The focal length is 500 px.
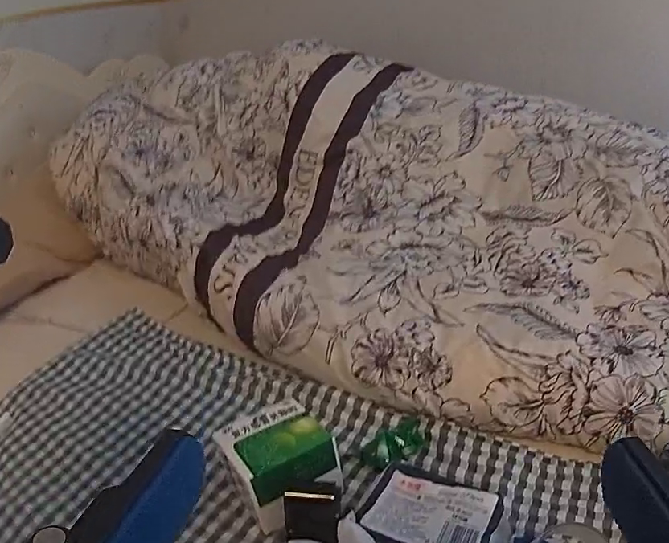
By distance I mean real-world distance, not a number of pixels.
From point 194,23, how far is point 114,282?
1.092 metres

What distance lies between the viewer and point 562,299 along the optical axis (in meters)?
0.550

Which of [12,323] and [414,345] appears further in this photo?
[12,323]

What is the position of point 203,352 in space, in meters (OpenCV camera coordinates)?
(-0.183, 0.109, 0.665)

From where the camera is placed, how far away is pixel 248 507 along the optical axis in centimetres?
41.8

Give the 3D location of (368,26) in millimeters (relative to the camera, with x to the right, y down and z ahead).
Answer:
(75, -671, 1246)

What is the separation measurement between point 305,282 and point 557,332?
0.333m

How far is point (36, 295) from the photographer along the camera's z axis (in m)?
0.855

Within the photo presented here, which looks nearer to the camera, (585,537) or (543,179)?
(585,537)

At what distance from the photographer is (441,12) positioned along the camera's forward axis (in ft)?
3.707

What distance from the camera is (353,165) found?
0.815 metres

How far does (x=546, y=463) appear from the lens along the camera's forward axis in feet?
1.486

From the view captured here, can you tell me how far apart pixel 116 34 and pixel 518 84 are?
1.316 meters

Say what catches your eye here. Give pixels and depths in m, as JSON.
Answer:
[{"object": "dark flat labelled packet", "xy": [433, 515], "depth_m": 0.365}, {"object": "small black box", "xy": [311, 515], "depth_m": 0.377}, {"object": "green-and-white cardboard medicine box", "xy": [281, 463], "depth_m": 0.397}]

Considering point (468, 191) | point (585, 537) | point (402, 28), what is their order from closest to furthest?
point (585, 537) < point (468, 191) < point (402, 28)

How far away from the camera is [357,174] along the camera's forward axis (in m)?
0.810

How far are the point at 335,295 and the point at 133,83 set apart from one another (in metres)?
0.833

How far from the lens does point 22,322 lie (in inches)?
30.31
